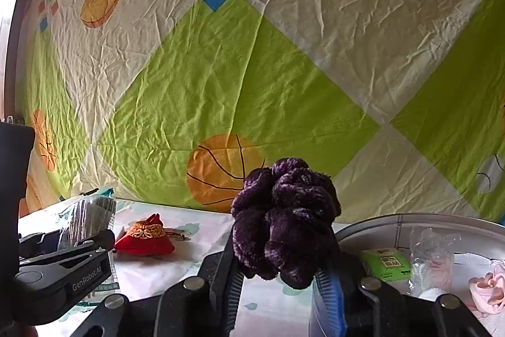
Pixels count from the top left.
Q1. To drag the red pouch toward the centre of the photo, which way should it be pulled, right or left?
A1. right

Q2. Would turning the camera to the left make the red pouch drift toward the edge of the frame?
A2. no

